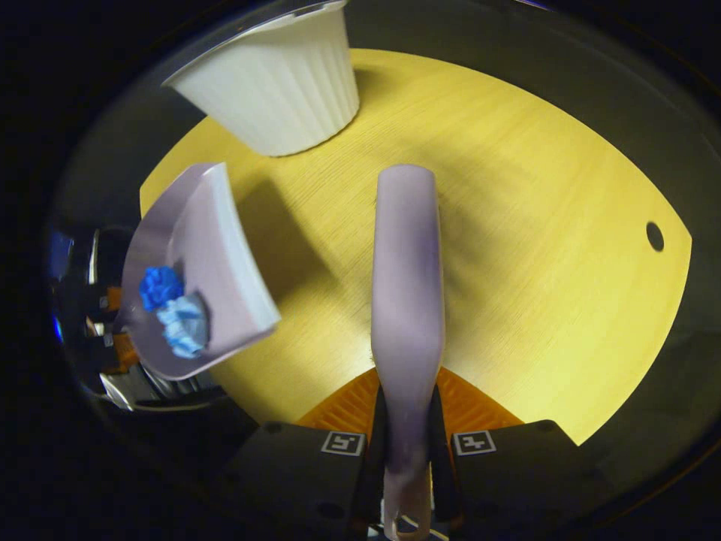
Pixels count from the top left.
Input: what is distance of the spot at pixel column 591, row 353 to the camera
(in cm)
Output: 15.5 cm
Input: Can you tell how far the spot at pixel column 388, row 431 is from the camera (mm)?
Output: 88 mm
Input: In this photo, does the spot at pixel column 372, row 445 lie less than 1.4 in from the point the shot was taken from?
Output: no
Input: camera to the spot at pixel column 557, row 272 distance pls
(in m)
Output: 0.170 m
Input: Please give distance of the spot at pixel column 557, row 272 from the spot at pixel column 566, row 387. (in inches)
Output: 6.0 in
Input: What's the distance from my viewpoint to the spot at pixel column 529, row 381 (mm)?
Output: 171 mm
